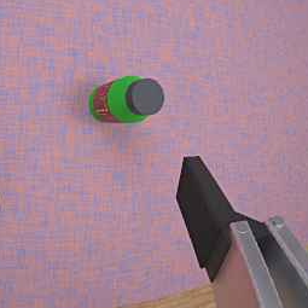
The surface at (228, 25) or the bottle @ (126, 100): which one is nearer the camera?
bottle @ (126, 100)

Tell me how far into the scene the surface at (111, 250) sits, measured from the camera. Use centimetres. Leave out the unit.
33.6

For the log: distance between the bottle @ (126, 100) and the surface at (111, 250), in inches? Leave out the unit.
7.3

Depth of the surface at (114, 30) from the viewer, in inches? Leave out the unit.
12.3

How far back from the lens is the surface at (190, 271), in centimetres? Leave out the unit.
40.2

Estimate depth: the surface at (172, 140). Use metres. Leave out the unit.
0.362

